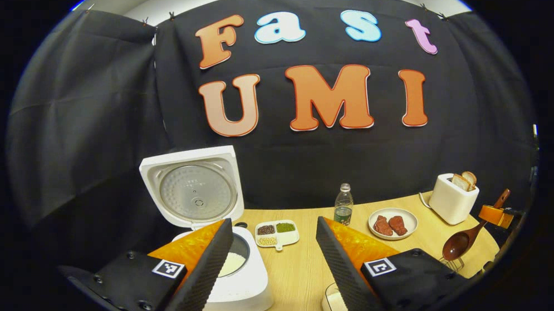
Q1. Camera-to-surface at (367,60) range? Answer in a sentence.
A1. The photo places the surface at (367,60) at a depth of 23 inches.

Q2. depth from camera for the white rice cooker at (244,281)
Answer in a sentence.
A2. Measured from the camera, the white rice cooker at (244,281) is 10 inches away.

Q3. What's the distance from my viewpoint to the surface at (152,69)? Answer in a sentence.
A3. Seen from the camera, the surface at (152,69) lies at a depth of 30 inches.

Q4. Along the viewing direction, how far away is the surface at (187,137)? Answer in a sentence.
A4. The photo places the surface at (187,137) at a depth of 36 inches.

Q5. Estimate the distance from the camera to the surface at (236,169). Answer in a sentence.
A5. From the lens, the surface at (236,169) is about 16 inches away.

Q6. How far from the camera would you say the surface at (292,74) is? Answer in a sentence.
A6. The surface at (292,74) appears at a camera distance of 27 inches.

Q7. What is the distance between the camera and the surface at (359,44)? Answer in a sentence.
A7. The surface at (359,44) lies at roughly 22 inches from the camera.

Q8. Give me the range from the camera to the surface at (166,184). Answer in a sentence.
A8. The surface at (166,184) sits 15 inches from the camera.

